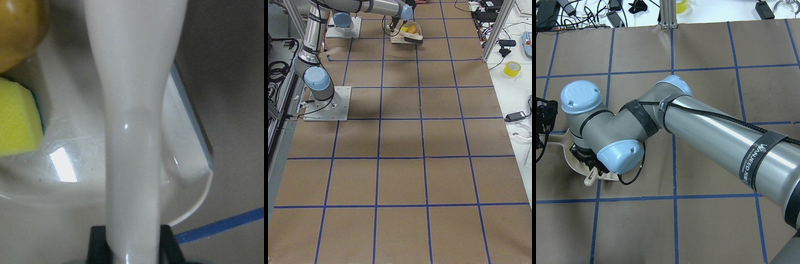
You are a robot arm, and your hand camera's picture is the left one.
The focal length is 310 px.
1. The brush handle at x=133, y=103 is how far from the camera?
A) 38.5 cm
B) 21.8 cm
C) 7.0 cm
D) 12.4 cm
D
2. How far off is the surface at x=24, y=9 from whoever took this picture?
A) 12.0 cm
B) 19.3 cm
A
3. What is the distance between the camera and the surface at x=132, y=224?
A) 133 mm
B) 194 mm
A
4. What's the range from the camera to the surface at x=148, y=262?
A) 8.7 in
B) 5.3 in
B
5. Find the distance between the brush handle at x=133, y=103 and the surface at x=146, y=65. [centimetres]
1.5 cm
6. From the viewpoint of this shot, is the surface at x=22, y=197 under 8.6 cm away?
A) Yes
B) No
B
